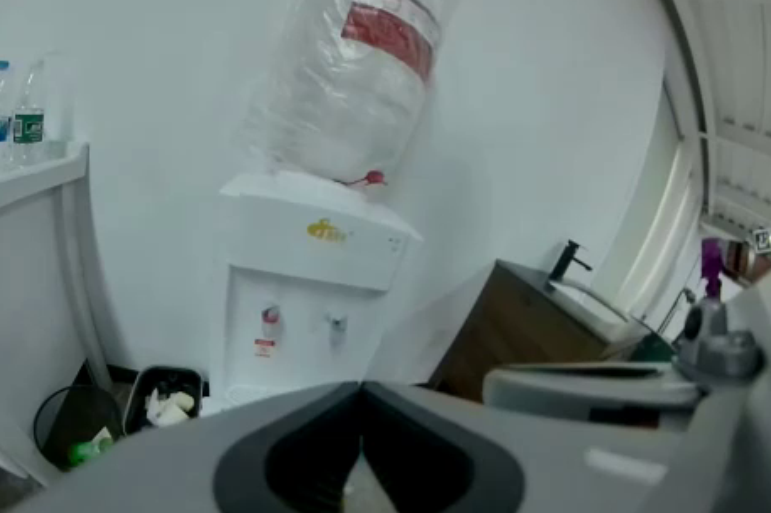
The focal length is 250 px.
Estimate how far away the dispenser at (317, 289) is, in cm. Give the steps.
True size ≈ 25.7 cm
Edges: (218, 284), (389, 293)
Apparent size = √((389 − 218)² + (293 − 284)²) = 171 px
Distance = focal length × true size / apparent size = 250 × 25.7 / 171 = 37.6 cm
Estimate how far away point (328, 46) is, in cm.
27.1
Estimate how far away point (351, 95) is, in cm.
30.7
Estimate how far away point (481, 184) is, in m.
0.676
